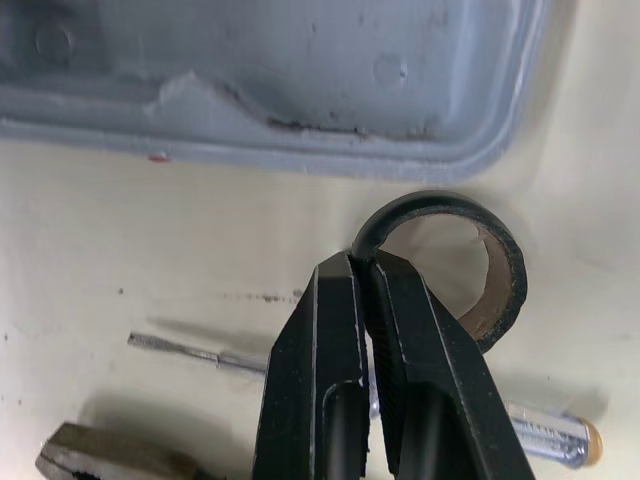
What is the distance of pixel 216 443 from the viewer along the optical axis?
12.4cm

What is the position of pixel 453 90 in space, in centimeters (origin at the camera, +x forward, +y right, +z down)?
(8.7, 3.0, -3.3)

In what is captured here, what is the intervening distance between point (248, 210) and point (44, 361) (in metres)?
0.081

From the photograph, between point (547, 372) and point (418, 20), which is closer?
point (418, 20)

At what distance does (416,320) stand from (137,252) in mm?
76

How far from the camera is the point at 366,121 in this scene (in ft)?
0.294

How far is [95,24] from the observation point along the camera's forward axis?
0.083 metres

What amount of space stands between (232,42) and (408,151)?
4.5cm

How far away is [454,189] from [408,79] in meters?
0.027

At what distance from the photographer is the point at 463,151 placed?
0.083 meters

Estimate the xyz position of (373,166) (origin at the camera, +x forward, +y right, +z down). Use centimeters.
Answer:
(8.1, 1.1, -1.5)

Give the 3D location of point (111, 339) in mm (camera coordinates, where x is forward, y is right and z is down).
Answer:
(115, -61, 29)

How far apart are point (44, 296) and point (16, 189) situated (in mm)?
31

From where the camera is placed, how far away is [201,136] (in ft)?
0.266

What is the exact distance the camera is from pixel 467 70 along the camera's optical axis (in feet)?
0.279

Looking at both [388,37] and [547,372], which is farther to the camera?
[547,372]

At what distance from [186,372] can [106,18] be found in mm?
93

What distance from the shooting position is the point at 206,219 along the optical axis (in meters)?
0.100

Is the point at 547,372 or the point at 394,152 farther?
the point at 547,372

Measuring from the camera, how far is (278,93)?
88mm

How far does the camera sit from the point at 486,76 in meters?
0.084
